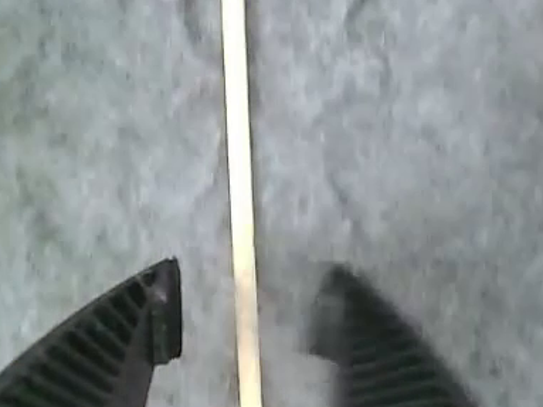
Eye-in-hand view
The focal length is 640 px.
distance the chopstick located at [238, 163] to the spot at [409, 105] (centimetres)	4.9
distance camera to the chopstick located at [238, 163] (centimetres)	16.8
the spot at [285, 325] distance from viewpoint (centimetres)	17.5
